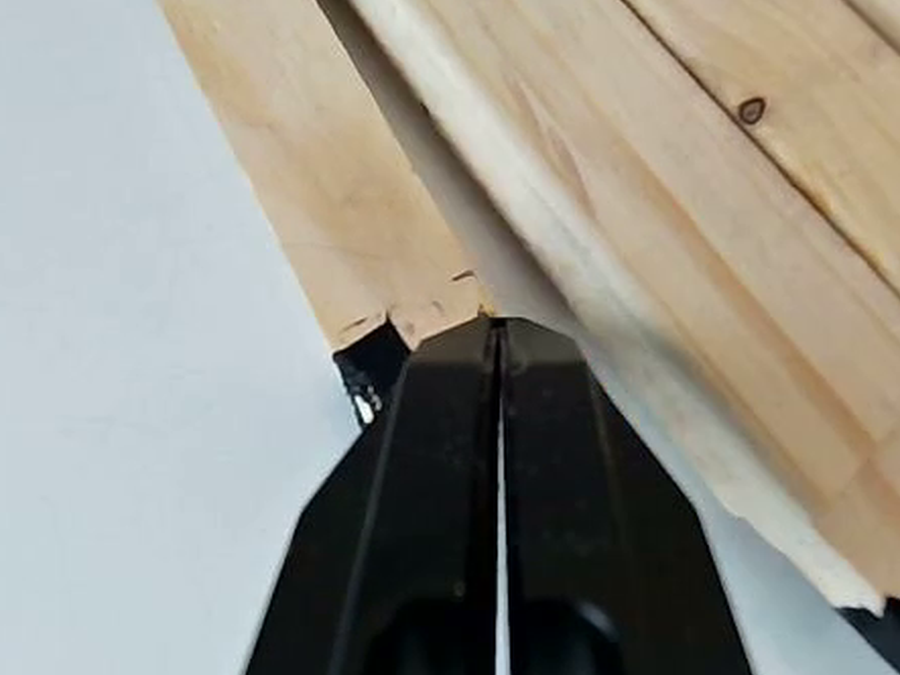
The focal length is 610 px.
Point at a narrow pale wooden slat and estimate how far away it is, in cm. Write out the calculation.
Position in the image: (265, 123)
Endpoints: (210, 105), (339, 41)
Size in the image = √((339 - 210)² + (105 - 41)²) = 144 px
True size ≈ 2.7 cm
Depth = focal length × true size / size in the image = 610 × 2.7 / 144 = 11.4 cm
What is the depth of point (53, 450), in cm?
11.5
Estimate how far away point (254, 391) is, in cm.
12.1
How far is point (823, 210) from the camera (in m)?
0.098
